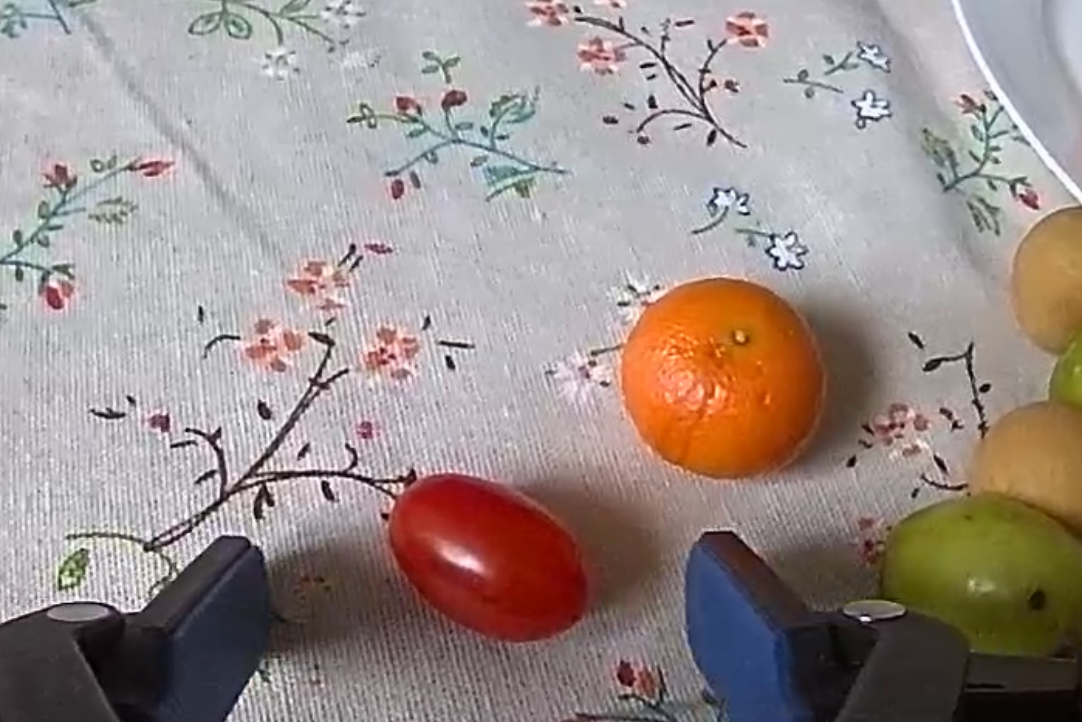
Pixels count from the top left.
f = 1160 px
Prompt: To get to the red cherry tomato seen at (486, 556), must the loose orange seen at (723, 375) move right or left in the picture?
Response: Left

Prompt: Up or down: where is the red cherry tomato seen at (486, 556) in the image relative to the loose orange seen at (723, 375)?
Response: Down

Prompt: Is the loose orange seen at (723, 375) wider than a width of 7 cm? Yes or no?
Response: No

